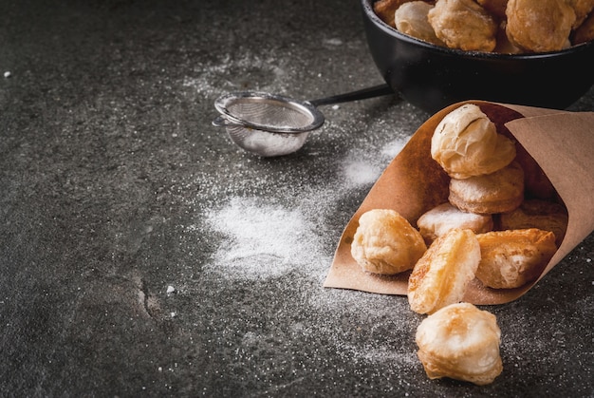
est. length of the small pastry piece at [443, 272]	53 mm
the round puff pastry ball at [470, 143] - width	47 mm
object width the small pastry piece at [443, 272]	29 mm
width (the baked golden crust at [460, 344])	45 mm
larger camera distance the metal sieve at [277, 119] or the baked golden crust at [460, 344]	the metal sieve
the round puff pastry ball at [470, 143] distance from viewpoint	645 mm
